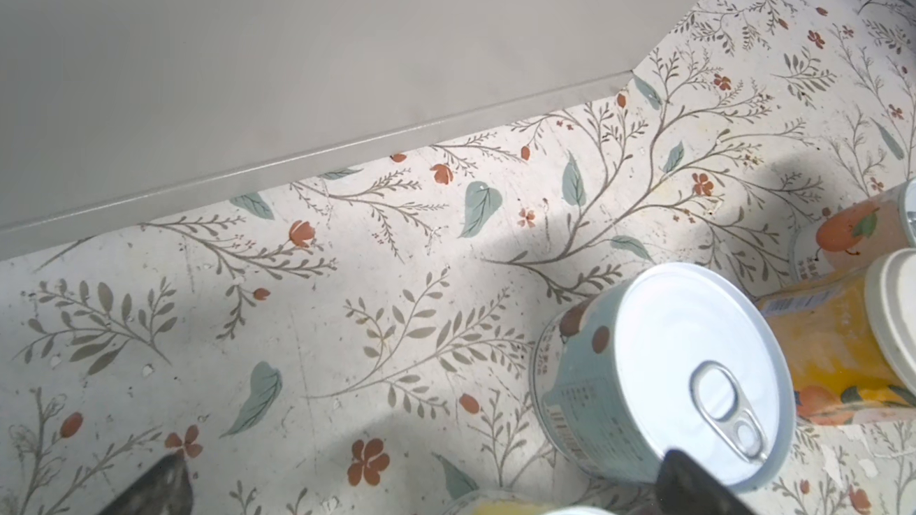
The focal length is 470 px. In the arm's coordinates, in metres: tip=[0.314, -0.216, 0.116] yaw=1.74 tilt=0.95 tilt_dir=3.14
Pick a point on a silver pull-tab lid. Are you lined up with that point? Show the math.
Silver pull-tab lid: at (739, 429)
Going straight down, the gripper lands at: (354, 473)
Offset right in the image ≈ 0.128 m
Offset up in the image ≈ 0.013 m
Image right, in the arm's axes = (cos(yaw), sin(yaw)) = (cos(1.74), sin(1.74)) = (-0.168, 0.986)
Image up, in the arm's axes = (-sin(yaw), cos(yaw)) = (-0.986, -0.168)
Move = offset right * image right + offset up * image up = 0.128 * (-0.168, 0.986) + 0.013 * (-0.986, -0.168) = (-0.034, 0.124) m
New position = tip + move = (0.314, -0.216) + (-0.034, 0.124) = (0.280, -0.092) m
Distance to move = sqrt((-0.034)^2 + 0.124^2) = 0.129 m
Lined up (within 0.02 m)? 0.129 >= 0.02, so no
